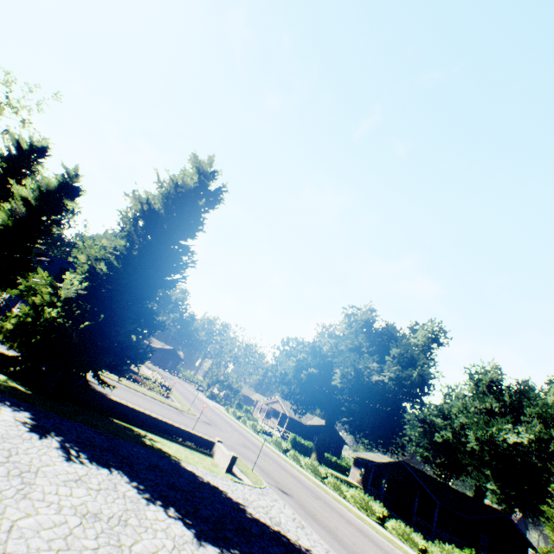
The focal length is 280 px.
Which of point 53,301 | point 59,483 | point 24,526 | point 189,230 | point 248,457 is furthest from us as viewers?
point 248,457

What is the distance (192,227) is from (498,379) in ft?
176

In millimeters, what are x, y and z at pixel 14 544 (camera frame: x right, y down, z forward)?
(-4853, 4949, 5117)

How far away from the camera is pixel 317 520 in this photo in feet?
51.4

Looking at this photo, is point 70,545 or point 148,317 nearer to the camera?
point 70,545

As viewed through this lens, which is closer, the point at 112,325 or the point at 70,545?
the point at 70,545

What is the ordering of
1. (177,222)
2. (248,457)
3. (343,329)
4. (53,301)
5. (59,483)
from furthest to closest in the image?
(343,329)
(248,457)
(177,222)
(53,301)
(59,483)

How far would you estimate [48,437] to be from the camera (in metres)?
9.52

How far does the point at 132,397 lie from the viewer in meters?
22.7

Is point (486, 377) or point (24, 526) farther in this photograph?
point (486, 377)

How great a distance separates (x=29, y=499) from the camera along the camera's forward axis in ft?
20.9

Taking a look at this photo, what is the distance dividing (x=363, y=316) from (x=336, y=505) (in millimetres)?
22337

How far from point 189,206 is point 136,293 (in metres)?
5.91

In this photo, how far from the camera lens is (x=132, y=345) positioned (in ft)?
46.9

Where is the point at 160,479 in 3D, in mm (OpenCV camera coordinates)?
(-4512, 7866, 10734)

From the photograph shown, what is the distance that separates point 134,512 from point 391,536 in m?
22.3

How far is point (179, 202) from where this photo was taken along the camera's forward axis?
16156 millimetres

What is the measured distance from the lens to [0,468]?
22.5 ft

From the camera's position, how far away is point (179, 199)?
57.4 ft

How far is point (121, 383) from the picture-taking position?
26016 millimetres

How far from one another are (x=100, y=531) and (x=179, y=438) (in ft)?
37.3

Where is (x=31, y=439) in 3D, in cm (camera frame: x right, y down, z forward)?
(-788, 521, 889)

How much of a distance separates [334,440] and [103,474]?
5514 cm
